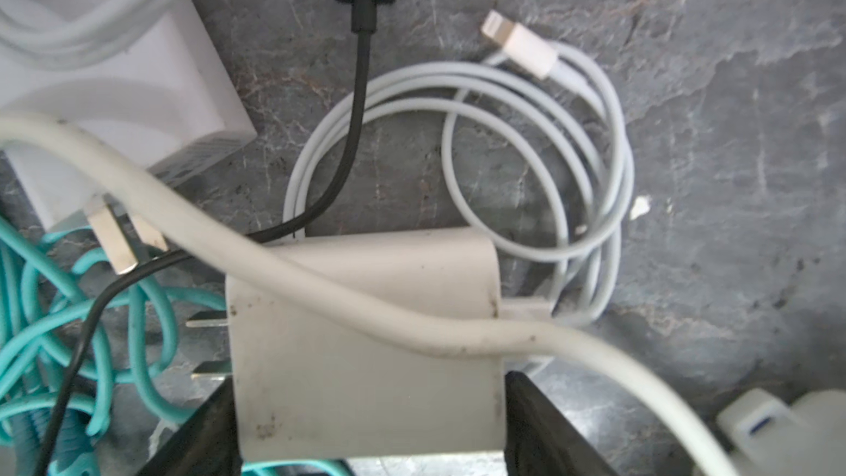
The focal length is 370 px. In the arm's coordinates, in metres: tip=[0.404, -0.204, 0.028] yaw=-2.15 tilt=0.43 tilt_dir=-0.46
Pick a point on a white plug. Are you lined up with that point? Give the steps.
White plug: at (349, 419)
Where the gripper would land: (375, 400)
Gap right in the image: about -0.004 m
Gap up in the image: about 0.009 m (measured parallel to the ground, though from here the point appears below the landing spot)
Image right, in the arm's axes = (cos(yaw), sin(yaw)) = (cos(-2.15), sin(-2.15)) = (-0.547, -0.837)
Image up, in the arm's axes = (-sin(yaw), cos(yaw)) = (0.837, -0.547)
Move = gap right * image right + gap up * image up = -0.004 * (-0.547, -0.837) + 0.009 * (0.837, -0.547) = (0.010, -0.002) m
New position = tip + move = (0.404, -0.204) + (0.010, -0.002) = (0.414, -0.206) m
Distance to move = sqrt(0.010^2 + (-0.002)^2) = 0.010 m
Lined up (within 0.02 m)? 0.010 < 0.02, so yes
